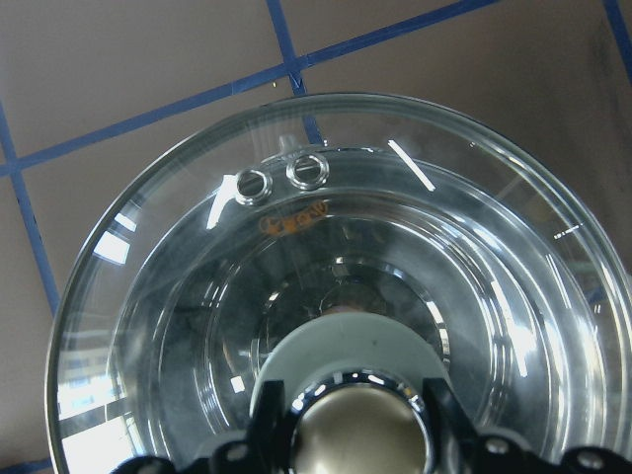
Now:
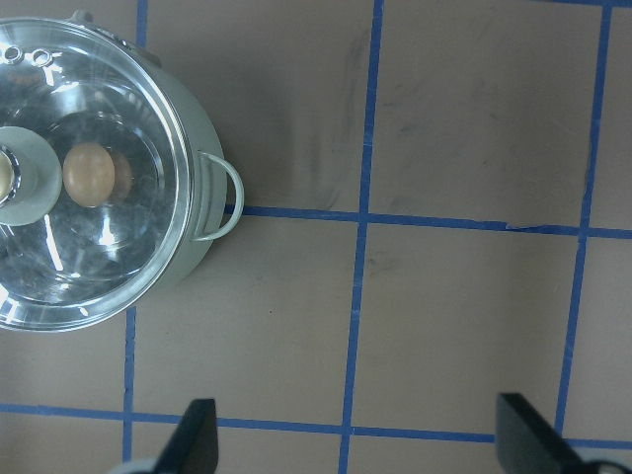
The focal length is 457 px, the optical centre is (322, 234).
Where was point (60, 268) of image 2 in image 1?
out of view
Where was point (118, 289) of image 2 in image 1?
out of view
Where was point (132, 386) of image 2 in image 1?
out of view
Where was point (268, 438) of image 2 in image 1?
out of view
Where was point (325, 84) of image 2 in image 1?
[576, 109]
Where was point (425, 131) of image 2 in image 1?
out of view
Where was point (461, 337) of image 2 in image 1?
out of view
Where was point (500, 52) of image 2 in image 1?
out of view
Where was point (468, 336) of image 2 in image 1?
out of view
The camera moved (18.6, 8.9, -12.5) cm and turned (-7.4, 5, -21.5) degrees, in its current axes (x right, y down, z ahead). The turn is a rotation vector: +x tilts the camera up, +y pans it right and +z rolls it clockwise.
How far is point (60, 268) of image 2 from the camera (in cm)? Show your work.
In image 1: out of view, so can't triangulate
Estimated depth ~ 40.5 cm
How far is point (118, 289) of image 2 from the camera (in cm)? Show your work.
In image 1: out of view, so can't triangulate
Estimated depth ~ 37.0 cm
